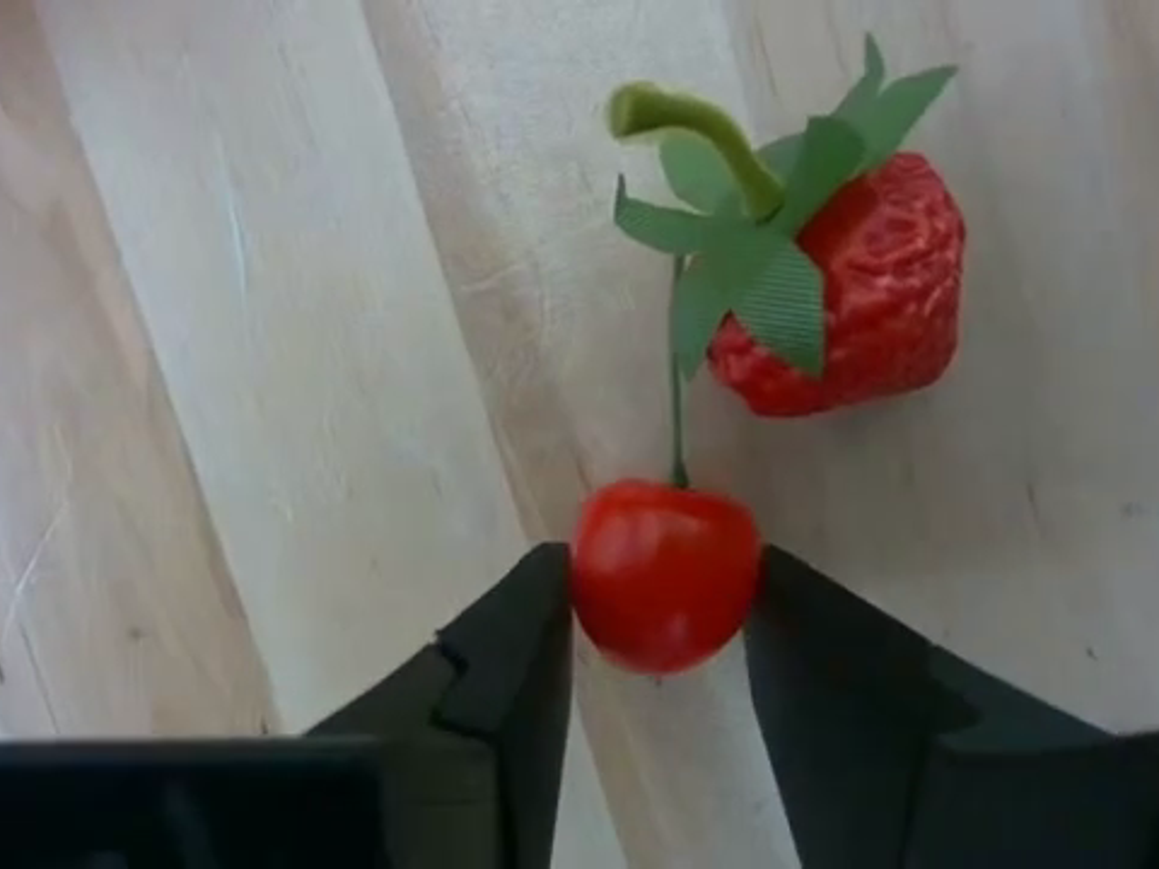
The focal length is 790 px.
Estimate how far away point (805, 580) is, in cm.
9.1
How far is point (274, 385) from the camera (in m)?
0.111
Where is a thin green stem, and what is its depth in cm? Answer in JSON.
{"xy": [650, 109], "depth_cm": 7.2}
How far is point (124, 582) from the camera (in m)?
0.116
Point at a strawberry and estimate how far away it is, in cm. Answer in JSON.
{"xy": [880, 240], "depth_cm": 7.8}
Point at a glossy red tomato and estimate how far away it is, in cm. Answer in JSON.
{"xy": [665, 546], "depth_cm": 9.2}
